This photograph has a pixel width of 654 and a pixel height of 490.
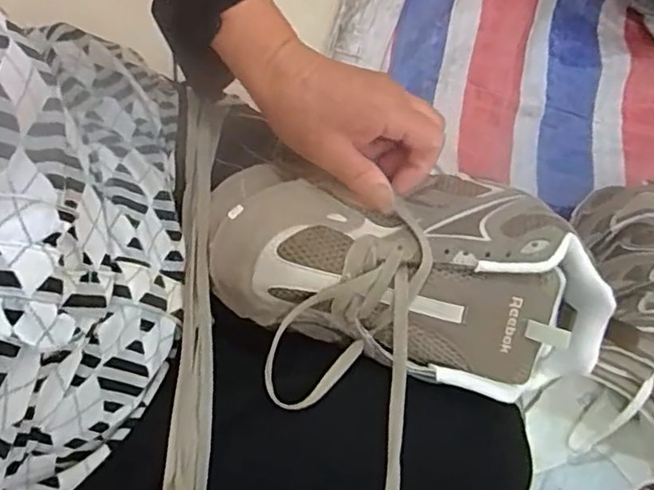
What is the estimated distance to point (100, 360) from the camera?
339mm

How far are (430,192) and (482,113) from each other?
0.507m

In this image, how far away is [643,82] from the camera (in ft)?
2.928

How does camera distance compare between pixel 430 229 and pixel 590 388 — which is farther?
pixel 590 388

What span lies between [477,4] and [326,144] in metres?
0.600

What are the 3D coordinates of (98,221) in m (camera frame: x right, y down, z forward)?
(-0.125, -0.013, 0.327)

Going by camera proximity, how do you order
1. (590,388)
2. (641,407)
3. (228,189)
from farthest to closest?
(590,388)
(641,407)
(228,189)

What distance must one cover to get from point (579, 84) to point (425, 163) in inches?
23.49

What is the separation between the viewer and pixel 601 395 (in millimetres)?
745

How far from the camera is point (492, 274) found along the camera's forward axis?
362 millimetres

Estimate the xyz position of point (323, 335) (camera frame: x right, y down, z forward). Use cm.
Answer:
(-0.4, 6.0, 41.7)

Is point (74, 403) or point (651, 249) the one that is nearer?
point (74, 403)

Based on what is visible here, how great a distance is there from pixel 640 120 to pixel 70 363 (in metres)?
0.851

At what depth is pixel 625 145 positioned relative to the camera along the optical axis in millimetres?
882

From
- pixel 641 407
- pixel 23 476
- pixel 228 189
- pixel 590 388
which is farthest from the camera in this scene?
pixel 590 388

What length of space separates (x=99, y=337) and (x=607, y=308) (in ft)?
1.001

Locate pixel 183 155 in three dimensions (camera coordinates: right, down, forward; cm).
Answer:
(-9.7, -6.0, 40.0)

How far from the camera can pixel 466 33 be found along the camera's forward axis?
84.4 cm

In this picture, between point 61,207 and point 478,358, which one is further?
point 478,358

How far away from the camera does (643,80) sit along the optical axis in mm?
894

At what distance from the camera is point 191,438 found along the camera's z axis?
0.367 meters

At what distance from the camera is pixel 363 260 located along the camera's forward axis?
1.219 feet

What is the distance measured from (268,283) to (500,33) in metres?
0.628
